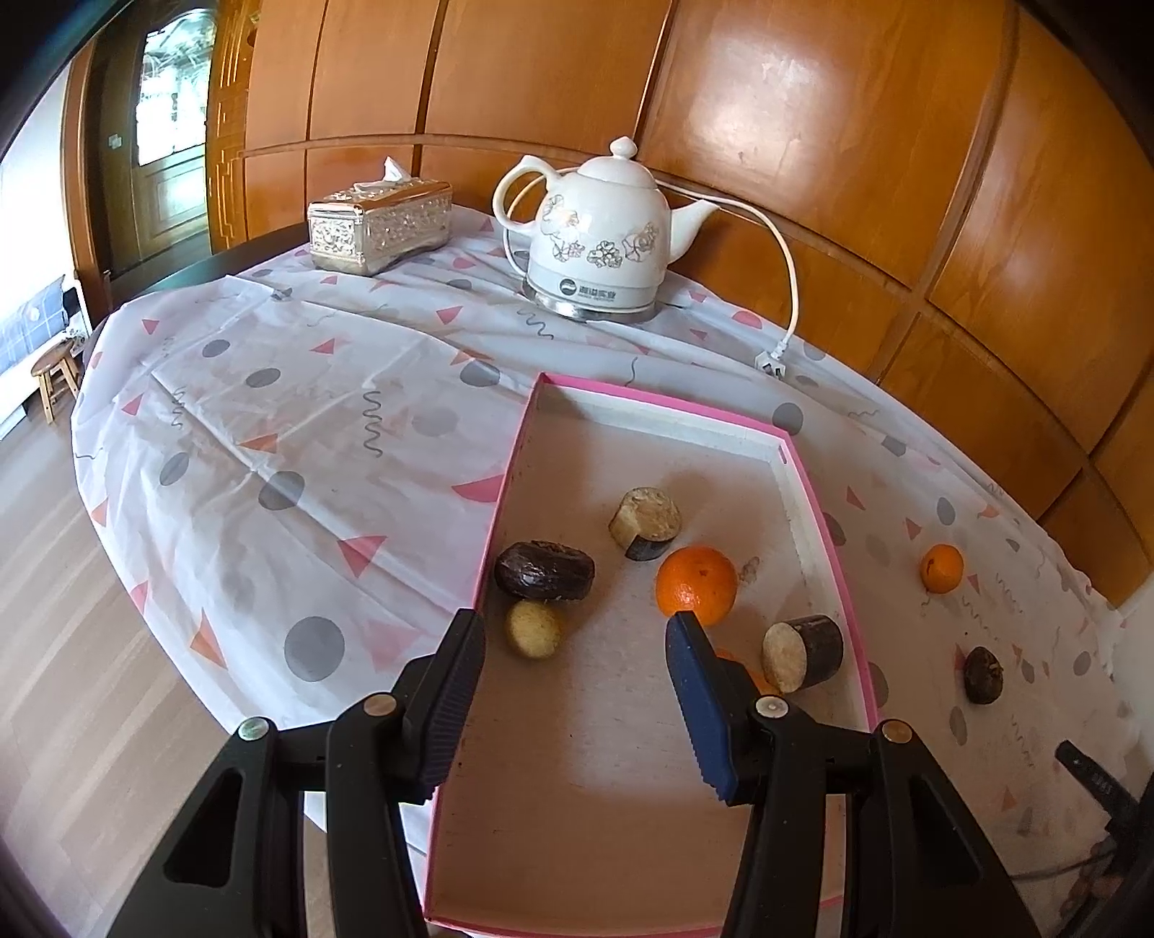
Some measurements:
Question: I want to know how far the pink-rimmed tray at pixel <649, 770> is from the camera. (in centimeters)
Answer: 15.8 cm

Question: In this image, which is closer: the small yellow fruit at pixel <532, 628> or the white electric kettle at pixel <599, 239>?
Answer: The small yellow fruit

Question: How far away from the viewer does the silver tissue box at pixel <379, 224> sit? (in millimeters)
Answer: 406 mm

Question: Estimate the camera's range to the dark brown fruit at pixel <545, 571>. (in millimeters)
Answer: 176 mm

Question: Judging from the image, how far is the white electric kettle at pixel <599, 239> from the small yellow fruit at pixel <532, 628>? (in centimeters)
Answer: 35.9 cm

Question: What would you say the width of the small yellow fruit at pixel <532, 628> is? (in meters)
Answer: 0.022 m

